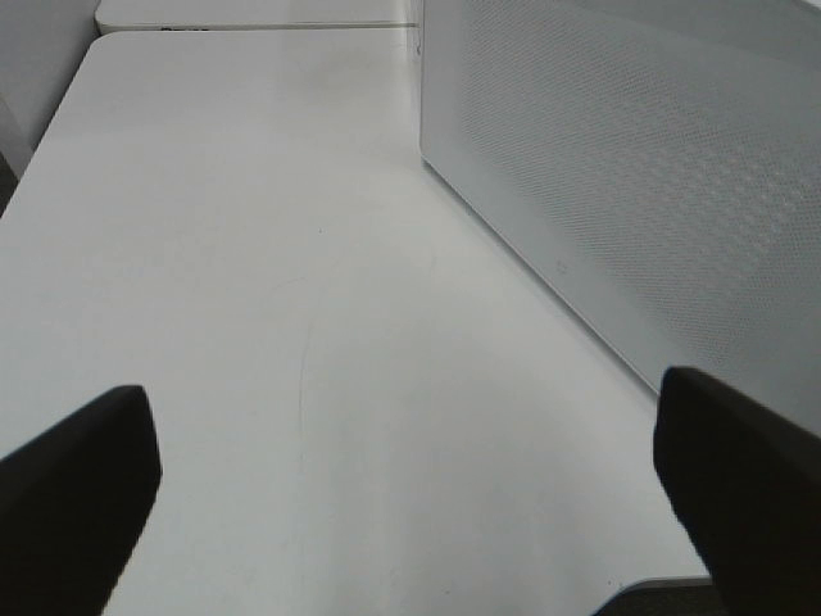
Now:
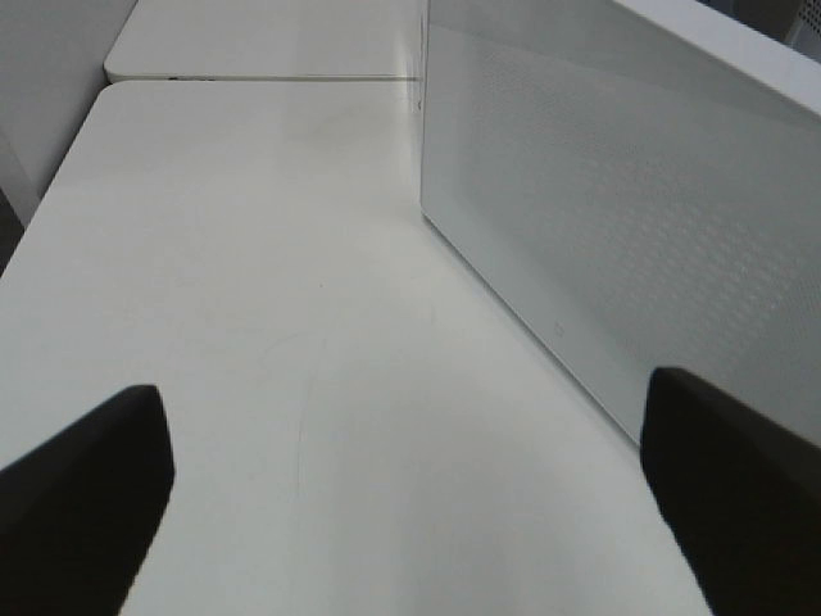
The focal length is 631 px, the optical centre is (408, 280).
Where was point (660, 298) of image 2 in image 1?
[666, 229]
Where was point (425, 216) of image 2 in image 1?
[425, 161]
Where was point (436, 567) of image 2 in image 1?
[439, 505]
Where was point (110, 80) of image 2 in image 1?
[102, 31]
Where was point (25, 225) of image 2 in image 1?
[18, 177]
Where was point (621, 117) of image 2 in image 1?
[627, 37]
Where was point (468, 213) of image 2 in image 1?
[469, 156]
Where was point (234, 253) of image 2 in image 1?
[231, 202]
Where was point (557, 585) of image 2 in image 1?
[560, 521]
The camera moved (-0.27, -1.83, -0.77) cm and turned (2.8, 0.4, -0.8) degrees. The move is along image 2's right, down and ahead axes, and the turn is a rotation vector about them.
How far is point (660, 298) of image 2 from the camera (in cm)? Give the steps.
Same point in image 1: (666, 229)
Lens distortion: small
Without the rotation = (666, 229) rotated by (-2.8, -0.4, 0.8) degrees = (661, 264)
Shift in y = 264 - 298 = -34 px
Pixels from centre = 264 - 280 = -16 px
Depth = (focal length * move down - pixels from centre * move ahead) / shift = (631 * (-1.83) - (-16) * (-0.77)) / (-34) = (-1154.73 - 12.32) / (-34) = -1167.05 / (-34) = 34.3 cm
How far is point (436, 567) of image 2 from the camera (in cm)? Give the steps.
Same point in image 1: (439, 505)
Lens distortion: small
Without the rotation = (439, 505) rotated by (-2.8, -0.4, 0.8) degrees = (432, 541)
Shift in y = 541 - 567 = -26 px
Pixels from centre = 541 - 280 = 261 px
Depth = (focal length * move down - pixels from centre * move ahead) / shift = (631 * (-1.83) - 261 * (-0.77)) / (-26) = (-1154.73 - (-200.97)) / (-26) = -953.76 / (-26) = 36.7 cm
